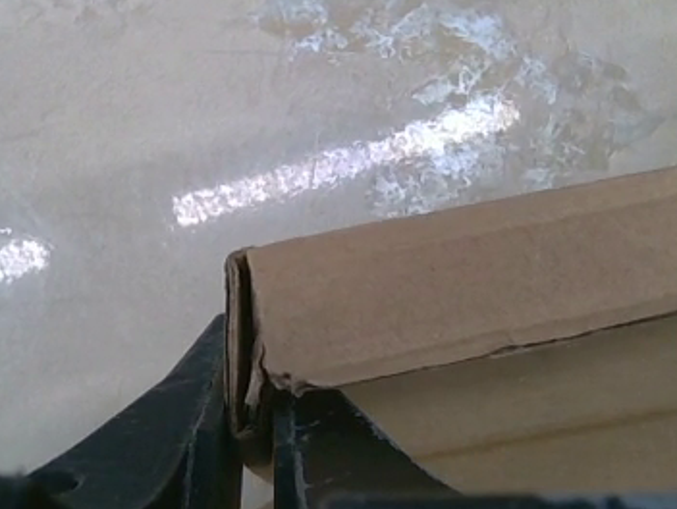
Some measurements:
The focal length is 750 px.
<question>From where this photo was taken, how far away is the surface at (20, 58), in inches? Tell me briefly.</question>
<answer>Somewhere near 10.6 in.</answer>
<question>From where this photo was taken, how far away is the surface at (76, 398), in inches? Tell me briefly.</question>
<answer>Somewhere near 10.4 in.</answer>
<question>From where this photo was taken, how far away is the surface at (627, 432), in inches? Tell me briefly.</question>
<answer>Somewhere near 7.1 in.</answer>
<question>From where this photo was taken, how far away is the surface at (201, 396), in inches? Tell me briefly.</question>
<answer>Somewhere near 4.0 in.</answer>
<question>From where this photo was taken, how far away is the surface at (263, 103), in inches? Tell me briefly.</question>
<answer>Somewhere near 11.3 in.</answer>
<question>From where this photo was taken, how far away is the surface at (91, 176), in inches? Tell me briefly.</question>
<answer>Somewhere near 10.7 in.</answer>
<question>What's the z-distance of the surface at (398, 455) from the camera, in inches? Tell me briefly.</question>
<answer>The depth is 3.3 in.</answer>
